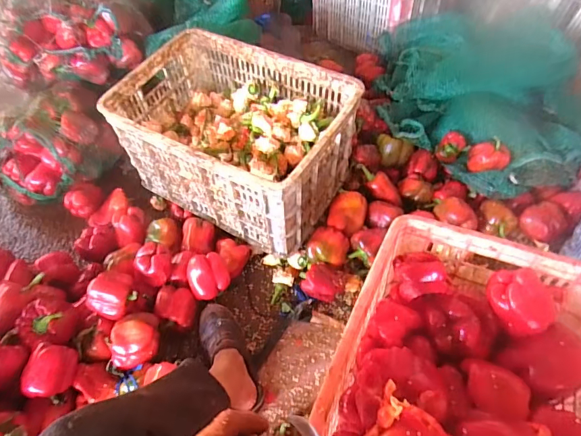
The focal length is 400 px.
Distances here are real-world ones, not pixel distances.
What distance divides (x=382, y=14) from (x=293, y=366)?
51.43 inches

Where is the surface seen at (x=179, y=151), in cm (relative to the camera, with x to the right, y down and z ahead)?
(-22.9, -13.7, 80.5)

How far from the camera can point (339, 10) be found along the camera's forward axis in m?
1.656

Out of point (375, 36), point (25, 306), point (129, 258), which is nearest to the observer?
point (25, 306)

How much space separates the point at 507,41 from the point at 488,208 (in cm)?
64.3

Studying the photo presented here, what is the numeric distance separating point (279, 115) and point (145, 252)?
43.8 centimetres

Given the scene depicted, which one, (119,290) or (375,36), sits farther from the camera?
(375,36)

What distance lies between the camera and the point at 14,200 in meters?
1.148

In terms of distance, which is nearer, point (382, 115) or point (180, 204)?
point (180, 204)

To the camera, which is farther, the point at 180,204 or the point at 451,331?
the point at 180,204

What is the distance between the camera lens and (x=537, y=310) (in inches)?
25.01

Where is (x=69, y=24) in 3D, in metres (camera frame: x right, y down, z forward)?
(-0.660, -0.576, 1.140)

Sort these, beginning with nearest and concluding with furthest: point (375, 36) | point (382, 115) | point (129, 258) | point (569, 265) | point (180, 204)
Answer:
point (569, 265) → point (129, 258) → point (180, 204) → point (382, 115) → point (375, 36)

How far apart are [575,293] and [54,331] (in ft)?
3.076

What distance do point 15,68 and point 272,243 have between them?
0.973 m

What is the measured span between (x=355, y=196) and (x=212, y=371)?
21.75 inches

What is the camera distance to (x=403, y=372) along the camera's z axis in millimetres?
589

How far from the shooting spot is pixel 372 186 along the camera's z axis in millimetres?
1075

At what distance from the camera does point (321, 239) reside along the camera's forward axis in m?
0.955

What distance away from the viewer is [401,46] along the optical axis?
4.727 feet

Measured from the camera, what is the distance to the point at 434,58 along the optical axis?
1.264 metres

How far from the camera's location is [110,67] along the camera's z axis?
3.972 ft

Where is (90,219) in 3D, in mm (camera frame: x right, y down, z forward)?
(-564, 5, 1083)
